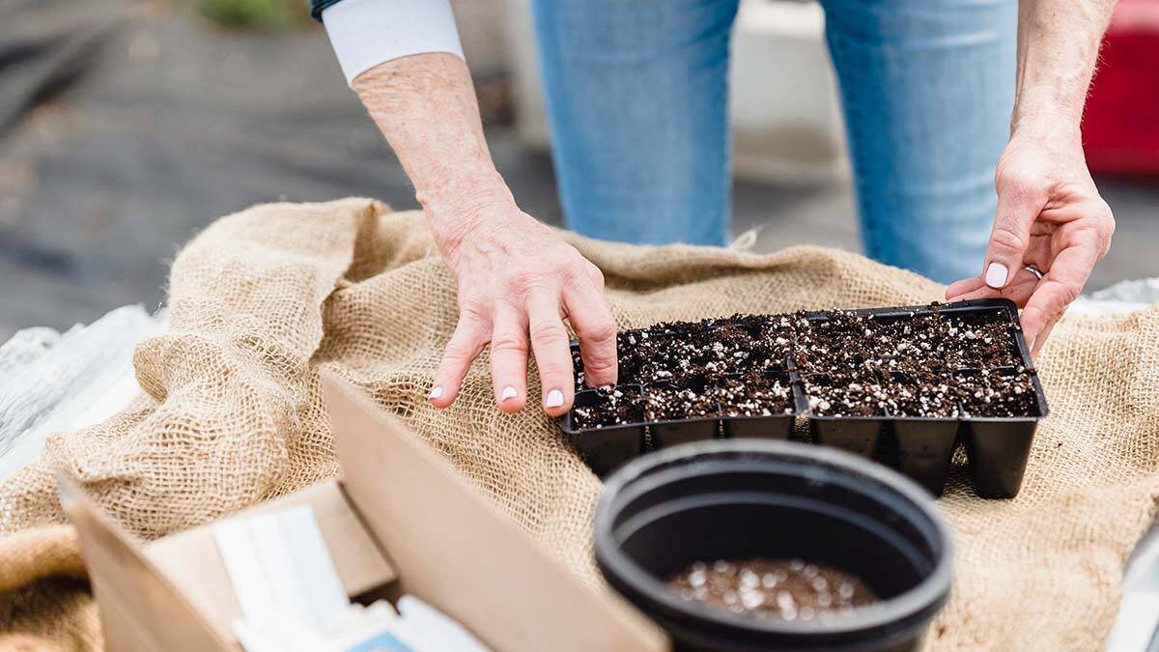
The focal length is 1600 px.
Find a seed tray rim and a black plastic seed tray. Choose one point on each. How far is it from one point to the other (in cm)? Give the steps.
Seed tray rim: pixel (873, 312), depth ≈ 100.7 cm
Black plastic seed tray: pixel (852, 432), depth ≈ 91.6 cm
Gap in the image plane ≈ 7.5 cm
Depth gap = 100.7 - 91.6 = 9.1 cm
Total distance = √(gap in the image plane² + depth gap²) = √(7.5² + 9.1²) = 11.8 cm
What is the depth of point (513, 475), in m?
0.958
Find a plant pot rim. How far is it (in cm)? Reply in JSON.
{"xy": [789, 454], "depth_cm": 72.9}
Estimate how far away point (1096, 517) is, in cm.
88.0
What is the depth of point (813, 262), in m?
1.122
